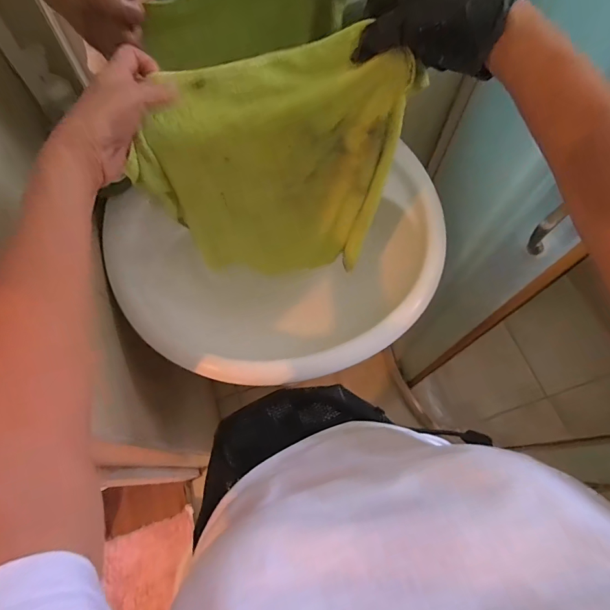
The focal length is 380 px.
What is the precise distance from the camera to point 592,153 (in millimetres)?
250

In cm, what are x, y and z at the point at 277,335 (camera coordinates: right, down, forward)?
(-4.9, 5.5, 67.5)

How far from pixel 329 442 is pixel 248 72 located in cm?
34.4

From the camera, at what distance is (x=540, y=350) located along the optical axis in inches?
51.81

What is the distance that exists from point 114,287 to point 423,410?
3.343ft

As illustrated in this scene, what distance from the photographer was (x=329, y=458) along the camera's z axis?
0.312 m

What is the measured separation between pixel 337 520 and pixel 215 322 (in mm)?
461

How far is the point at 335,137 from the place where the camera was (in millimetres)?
418

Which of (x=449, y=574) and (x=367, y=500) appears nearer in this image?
(x=449, y=574)

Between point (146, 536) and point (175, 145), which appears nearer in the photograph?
point (175, 145)

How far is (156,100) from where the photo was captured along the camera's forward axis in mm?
310

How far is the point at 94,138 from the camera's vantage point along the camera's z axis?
28.6 cm

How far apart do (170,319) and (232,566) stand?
0.442 metres

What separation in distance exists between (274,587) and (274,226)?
45.3 cm

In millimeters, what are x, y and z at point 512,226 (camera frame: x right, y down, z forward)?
(336, -127, 612)

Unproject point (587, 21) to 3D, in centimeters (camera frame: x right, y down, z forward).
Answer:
(32.7, -32.9, 43.8)

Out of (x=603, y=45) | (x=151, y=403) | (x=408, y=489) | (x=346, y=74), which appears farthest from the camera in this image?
(x=151, y=403)

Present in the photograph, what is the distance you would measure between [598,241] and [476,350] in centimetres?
130.3

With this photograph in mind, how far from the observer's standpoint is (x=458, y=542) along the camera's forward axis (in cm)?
18.1

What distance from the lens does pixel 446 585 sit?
168 millimetres

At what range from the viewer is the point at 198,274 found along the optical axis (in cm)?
62.9

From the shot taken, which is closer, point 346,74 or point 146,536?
point 346,74

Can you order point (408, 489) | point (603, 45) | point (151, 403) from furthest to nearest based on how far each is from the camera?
1. point (151, 403)
2. point (603, 45)
3. point (408, 489)
